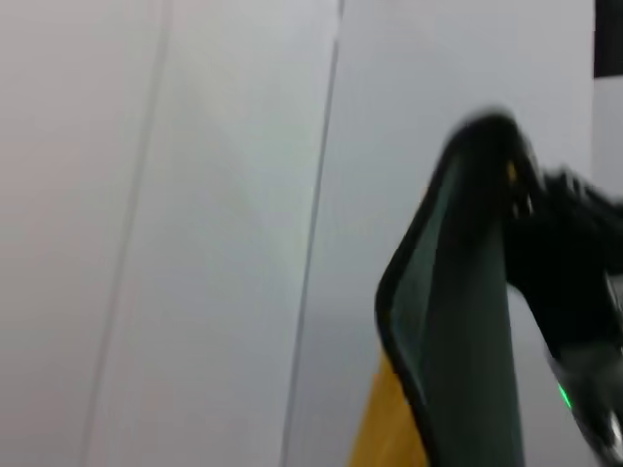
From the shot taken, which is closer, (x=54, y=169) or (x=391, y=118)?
(x=54, y=169)

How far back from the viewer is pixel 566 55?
34.61 inches

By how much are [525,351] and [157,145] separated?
21.36 inches

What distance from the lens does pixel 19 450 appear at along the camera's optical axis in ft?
1.514

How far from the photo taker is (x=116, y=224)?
552 mm

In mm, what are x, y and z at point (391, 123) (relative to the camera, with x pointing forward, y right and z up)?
(941, 137, 180)

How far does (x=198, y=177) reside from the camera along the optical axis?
0.671m

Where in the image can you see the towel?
(458,341)

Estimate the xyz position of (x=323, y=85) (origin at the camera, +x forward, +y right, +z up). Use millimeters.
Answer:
(991, 31, 253)

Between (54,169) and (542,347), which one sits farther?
(542,347)

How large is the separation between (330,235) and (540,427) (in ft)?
1.289

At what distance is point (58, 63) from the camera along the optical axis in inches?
19.10

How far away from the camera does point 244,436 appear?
0.783m

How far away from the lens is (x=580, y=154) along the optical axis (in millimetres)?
837

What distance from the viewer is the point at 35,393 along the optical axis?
474 millimetres

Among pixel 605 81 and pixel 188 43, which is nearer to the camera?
pixel 188 43

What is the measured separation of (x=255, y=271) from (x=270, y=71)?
279 mm

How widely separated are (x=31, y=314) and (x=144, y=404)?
0.174 m
